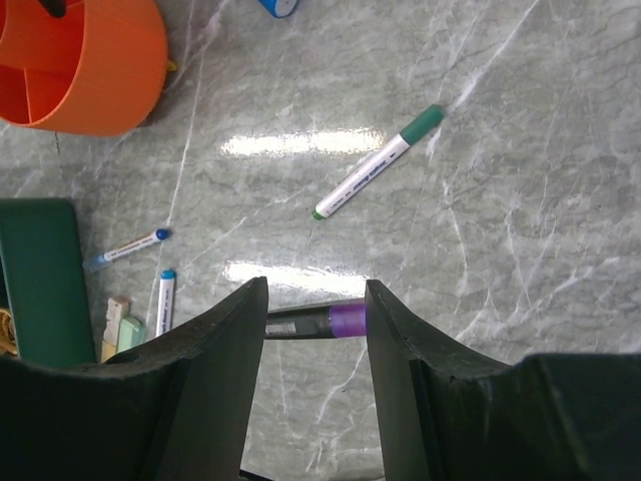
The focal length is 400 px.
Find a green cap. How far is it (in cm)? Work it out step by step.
Location: (433, 115)
Edges: (404, 140), (441, 109)
Span in pixels = √((441 − 404)² + (140 − 109)²) = 48 px
Real span ≈ 3.2 cm
Distance from the camera = focal length × real span ÷ span in pixels = 400 × 3.2 ÷ 48 = 26.7 cm
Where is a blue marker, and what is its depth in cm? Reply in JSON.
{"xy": [161, 234], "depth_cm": 39.0}
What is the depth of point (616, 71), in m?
0.232
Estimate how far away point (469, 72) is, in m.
0.264
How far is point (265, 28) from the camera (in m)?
0.319
